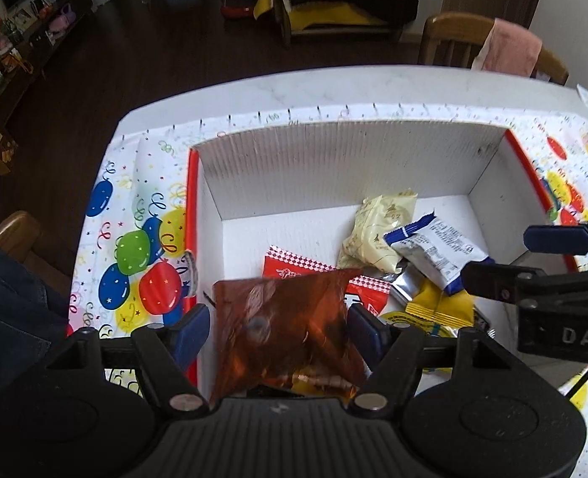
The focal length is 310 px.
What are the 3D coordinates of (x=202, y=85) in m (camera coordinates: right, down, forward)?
(-0.500, -0.853, 1.551)

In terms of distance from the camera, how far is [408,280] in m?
0.26

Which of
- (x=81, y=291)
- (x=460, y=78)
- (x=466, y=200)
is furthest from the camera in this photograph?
(x=460, y=78)

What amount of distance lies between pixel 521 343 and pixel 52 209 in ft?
5.57

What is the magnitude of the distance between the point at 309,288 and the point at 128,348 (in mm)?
100

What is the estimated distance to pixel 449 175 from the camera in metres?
0.29

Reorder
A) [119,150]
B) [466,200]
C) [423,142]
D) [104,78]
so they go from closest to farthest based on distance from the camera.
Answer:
[423,142] → [466,200] → [119,150] → [104,78]

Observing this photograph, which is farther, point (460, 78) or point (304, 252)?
point (460, 78)

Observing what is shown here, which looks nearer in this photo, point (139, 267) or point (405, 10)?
point (139, 267)

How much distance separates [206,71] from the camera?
161.3 cm

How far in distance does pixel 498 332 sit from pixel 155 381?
302mm

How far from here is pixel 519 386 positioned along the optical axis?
54 millimetres

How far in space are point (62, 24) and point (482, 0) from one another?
3813mm

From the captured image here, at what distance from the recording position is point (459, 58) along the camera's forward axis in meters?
0.65

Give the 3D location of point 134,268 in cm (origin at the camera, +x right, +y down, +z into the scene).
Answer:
(-15.9, 3.0, 28.4)

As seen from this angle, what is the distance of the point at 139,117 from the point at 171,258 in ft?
0.79

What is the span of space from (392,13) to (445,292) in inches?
75.82

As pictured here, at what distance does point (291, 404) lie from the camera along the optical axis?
0.06 m

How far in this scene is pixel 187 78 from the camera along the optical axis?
1594 mm

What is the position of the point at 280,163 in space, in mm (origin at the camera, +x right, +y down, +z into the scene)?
(-11, -61, 251)

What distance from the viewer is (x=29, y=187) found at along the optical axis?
1.28 metres

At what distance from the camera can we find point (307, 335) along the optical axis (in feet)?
0.50

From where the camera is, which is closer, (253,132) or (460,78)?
(253,132)
